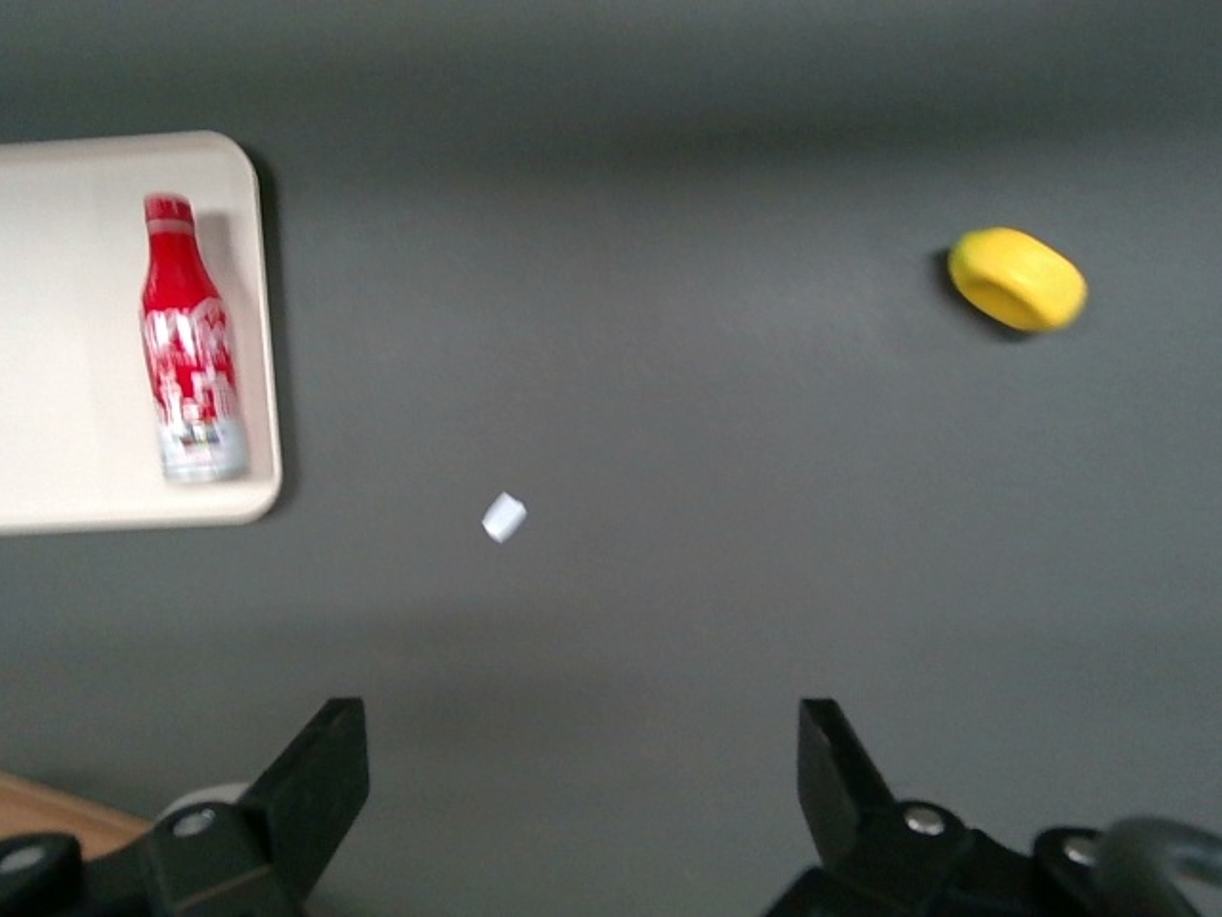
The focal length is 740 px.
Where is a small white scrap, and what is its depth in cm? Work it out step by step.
Location: (506, 518)
Opposite edges: (486, 534), (520, 501)
Size in pixels = √((520 − 486)² + (534 − 501)²) = 47 px
True size ≈ 3.4 cm
Depth = focal length × true size / size in pixels = 740 × 3.4 / 47 = 53.5 cm
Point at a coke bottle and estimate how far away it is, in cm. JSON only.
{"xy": [189, 356], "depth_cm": 49.5}
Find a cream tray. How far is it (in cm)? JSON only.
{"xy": [79, 344], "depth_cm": 53.3}
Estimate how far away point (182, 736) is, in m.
0.546
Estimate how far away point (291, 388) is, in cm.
52.9
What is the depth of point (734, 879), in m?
0.537
